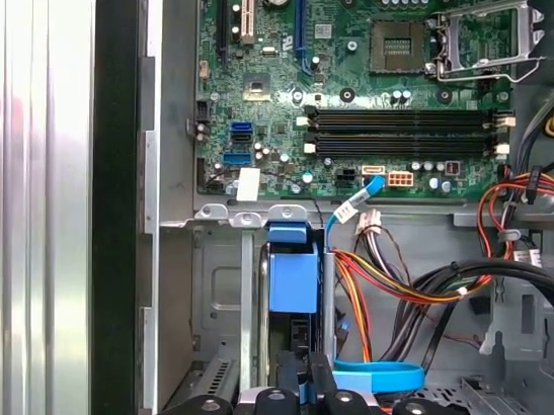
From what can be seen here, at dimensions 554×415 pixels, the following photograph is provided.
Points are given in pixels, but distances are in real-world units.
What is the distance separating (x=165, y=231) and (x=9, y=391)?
0.970 feet

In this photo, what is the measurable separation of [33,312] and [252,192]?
0.796ft

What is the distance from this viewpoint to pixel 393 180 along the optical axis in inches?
12.10

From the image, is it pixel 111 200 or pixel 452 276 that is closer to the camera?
pixel 111 200

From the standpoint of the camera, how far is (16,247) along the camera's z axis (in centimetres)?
34.9

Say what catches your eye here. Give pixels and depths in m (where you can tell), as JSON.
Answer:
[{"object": "grey metal bracket", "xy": [246, 214], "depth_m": 0.181}, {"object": "flat blue ribbon cable", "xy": [378, 377]}, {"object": "disk", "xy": [292, 277], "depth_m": 0.178}]

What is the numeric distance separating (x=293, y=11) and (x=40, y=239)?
292mm

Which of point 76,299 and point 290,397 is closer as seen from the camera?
point 290,397

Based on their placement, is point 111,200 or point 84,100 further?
point 84,100

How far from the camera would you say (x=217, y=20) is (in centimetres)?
32.1

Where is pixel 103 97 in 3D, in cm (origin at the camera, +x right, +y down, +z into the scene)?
(-7.3, -4.6, 16.7)

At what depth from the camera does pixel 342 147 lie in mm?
314

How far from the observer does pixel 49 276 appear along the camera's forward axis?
1.139ft

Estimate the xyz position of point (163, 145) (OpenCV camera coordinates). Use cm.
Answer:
(-7.3, -4.0, 25.8)

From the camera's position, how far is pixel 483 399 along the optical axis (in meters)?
0.28

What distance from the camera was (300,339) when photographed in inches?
7.17

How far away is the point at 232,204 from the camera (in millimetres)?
329
